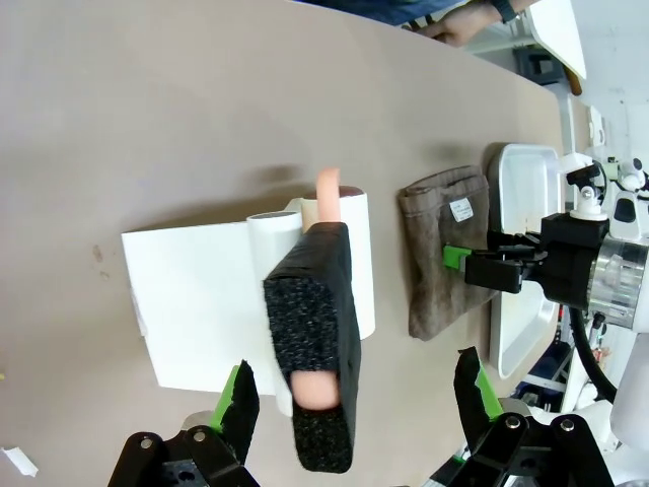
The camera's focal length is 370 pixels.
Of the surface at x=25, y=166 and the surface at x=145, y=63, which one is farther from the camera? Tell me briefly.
The surface at x=145, y=63 is further away.

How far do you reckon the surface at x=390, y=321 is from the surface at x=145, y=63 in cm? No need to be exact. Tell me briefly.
roughly 31 cm

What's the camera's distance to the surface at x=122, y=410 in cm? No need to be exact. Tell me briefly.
20 cm.

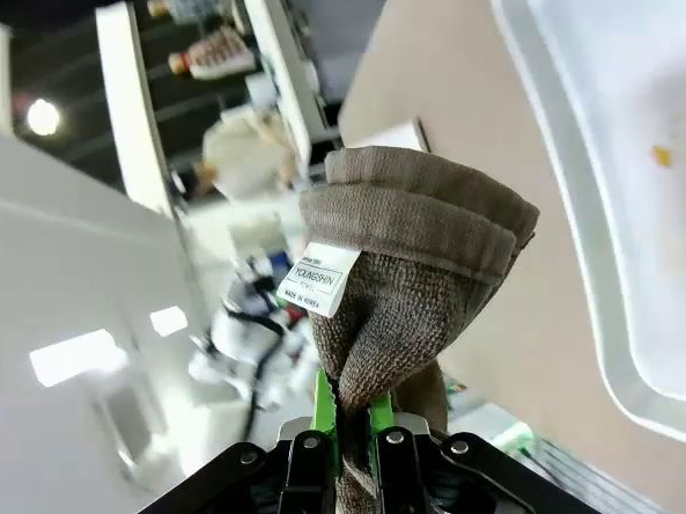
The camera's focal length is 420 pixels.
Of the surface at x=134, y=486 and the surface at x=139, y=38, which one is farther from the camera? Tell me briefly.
The surface at x=139, y=38 is further away.

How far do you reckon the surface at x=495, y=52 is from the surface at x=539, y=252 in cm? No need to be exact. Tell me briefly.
roughly 19 cm

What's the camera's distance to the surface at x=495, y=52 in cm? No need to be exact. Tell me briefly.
33 cm.

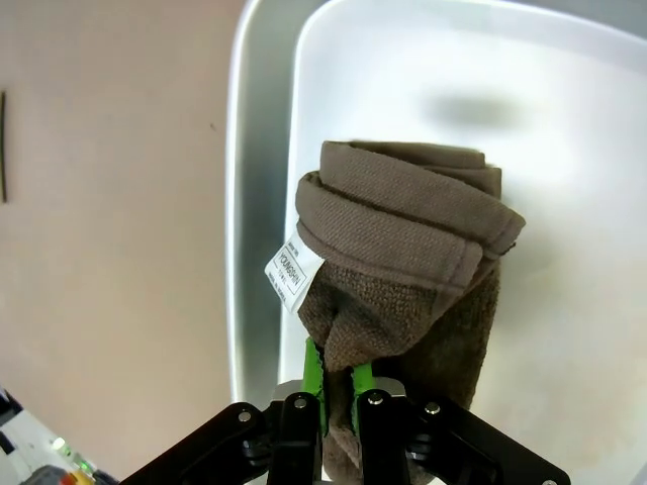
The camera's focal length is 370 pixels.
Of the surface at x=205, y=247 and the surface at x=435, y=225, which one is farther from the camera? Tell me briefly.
The surface at x=205, y=247 is further away.

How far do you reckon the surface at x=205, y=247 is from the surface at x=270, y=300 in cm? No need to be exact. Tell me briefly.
roughly 5 cm

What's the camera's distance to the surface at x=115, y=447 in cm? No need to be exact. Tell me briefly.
30 cm.

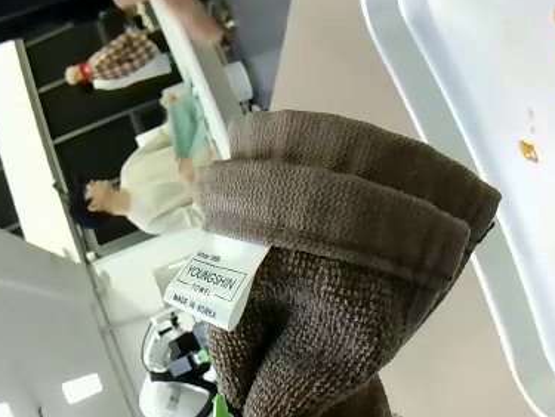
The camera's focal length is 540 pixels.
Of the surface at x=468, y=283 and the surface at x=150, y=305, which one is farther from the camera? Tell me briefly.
The surface at x=150, y=305 is further away.

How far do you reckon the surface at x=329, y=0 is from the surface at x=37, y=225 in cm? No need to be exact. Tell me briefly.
roughly 568 cm

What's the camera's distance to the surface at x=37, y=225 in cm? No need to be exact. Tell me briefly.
553 cm.

